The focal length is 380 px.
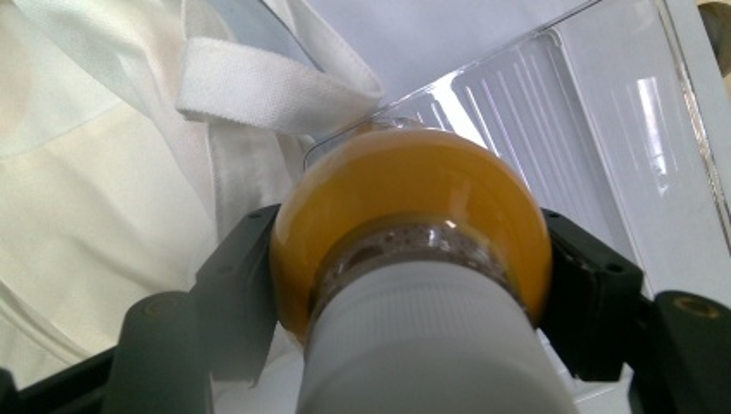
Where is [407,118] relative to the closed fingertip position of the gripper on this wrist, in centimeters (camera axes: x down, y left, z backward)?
(-6.1, -1.7, -11.8)

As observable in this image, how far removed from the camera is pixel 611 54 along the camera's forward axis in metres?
0.220

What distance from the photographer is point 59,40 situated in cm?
16.7

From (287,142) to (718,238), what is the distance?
283 millimetres

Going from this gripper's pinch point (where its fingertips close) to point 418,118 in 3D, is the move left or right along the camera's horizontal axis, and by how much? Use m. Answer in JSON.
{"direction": "right", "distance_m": 0.024}

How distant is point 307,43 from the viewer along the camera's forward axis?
0.696 ft

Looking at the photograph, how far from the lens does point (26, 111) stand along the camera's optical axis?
9.29 inches

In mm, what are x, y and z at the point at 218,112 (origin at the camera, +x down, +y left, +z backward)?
(-29, 45, -115)

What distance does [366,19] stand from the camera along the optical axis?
0.724 feet

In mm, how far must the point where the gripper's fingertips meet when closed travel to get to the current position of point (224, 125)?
90

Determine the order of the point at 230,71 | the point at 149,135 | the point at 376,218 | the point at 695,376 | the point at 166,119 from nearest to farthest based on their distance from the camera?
the point at 695,376
the point at 376,218
the point at 230,71
the point at 166,119
the point at 149,135

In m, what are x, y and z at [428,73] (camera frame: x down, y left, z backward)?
(-0.080, -0.038, -0.226)

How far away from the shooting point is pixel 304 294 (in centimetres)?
7.8

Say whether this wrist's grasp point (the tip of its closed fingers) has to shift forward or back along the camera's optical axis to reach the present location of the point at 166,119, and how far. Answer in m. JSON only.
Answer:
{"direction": "forward", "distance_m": 0.051}

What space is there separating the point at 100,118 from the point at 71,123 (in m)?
0.021

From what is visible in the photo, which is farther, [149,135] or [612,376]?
[149,135]

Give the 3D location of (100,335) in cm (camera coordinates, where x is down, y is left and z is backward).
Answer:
(7.3, 14.9, -21.0)

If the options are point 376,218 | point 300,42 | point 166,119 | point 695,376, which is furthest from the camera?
point 300,42

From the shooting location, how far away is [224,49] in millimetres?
116

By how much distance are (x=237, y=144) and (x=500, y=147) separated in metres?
0.158

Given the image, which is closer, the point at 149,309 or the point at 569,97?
the point at 149,309

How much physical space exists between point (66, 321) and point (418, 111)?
0.237 meters

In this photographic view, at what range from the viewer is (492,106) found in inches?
8.99

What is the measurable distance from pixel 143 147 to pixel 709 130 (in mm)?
354

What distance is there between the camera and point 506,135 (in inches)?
9.15

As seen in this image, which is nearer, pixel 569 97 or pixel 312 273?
pixel 312 273

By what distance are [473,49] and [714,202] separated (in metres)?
0.186
